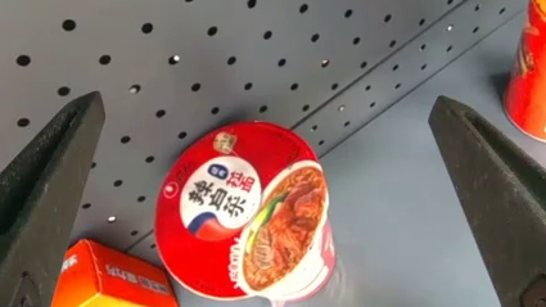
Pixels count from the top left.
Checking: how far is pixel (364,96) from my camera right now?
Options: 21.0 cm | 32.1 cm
32.1 cm
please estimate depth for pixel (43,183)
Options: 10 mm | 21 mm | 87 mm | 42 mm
87 mm
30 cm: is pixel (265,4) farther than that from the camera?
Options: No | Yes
No
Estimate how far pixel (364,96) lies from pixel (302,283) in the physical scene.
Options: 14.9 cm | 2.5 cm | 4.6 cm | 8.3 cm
14.9 cm
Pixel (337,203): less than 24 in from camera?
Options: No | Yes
Yes
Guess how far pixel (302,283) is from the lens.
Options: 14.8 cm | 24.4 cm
24.4 cm
